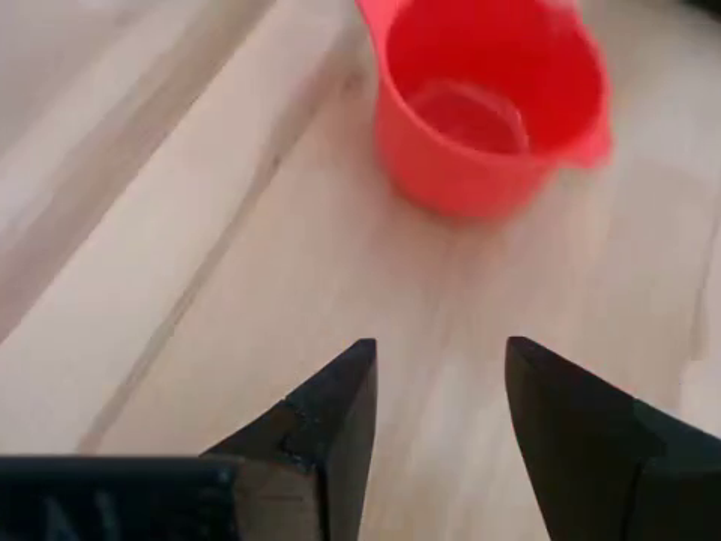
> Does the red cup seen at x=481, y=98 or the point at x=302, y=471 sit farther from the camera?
red cup seen at x=481, y=98
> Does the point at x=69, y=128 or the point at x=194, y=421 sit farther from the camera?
point at x=69, y=128
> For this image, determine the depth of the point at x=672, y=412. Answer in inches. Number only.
7.3
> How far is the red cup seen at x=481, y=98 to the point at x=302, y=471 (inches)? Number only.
8.1
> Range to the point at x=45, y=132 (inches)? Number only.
7.9
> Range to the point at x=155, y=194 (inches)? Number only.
7.7
